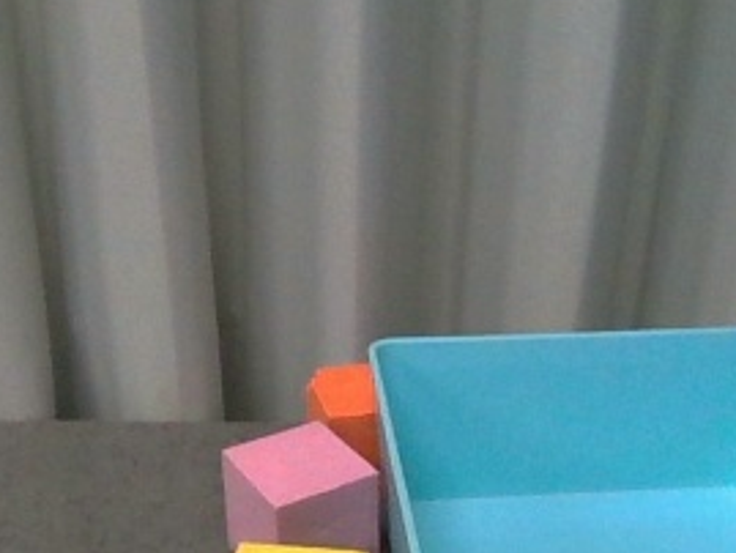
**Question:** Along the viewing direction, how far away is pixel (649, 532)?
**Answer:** 0.594 m

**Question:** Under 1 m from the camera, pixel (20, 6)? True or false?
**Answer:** true

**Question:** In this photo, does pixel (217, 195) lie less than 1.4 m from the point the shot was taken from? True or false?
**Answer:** true

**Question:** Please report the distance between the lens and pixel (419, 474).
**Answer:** 0.618 m

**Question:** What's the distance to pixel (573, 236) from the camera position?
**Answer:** 0.677 m

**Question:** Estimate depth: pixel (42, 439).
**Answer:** 0.688 m

